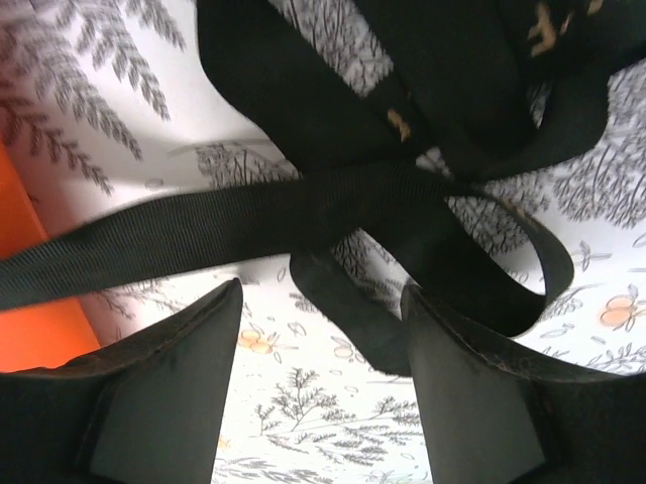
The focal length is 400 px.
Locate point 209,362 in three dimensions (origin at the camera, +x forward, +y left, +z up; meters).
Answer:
(0.109, 0.032, -0.034)

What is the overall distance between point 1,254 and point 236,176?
76 mm

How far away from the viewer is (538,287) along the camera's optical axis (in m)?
0.143

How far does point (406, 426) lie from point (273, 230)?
14.9 centimetres

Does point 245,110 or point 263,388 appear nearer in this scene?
point 245,110

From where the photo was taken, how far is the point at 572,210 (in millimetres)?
122

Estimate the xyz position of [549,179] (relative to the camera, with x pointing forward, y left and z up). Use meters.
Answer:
(0.116, -0.066, 0.018)

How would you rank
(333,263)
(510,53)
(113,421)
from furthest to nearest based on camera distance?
(333,263), (510,53), (113,421)

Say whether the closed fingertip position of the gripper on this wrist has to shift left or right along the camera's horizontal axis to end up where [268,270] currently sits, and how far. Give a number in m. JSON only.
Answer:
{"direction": "left", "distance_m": 0.019}

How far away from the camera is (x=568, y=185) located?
0.383ft

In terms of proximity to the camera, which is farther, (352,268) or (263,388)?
(263,388)

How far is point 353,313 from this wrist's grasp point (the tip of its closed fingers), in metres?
0.016

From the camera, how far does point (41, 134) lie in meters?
0.121

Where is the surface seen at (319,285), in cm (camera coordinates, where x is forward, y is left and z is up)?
(14.8, 0.2, -1.7)

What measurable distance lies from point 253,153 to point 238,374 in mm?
120

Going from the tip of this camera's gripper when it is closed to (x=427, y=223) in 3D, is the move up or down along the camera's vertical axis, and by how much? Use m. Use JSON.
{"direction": "up", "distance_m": 0.025}

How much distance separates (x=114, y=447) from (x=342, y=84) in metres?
0.093

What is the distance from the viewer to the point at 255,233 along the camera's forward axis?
0.394 feet

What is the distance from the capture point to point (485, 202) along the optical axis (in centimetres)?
12.3

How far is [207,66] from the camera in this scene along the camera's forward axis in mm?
103

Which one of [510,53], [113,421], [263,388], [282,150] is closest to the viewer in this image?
[113,421]

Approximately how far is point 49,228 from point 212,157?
74 mm

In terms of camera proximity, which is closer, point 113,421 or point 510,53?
point 113,421

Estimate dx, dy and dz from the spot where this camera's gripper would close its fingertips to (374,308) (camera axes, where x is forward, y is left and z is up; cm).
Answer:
(0.2, -2.1, -0.7)

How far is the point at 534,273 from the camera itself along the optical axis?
13.9 centimetres

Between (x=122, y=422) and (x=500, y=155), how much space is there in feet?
0.348

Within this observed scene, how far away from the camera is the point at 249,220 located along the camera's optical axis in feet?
0.386
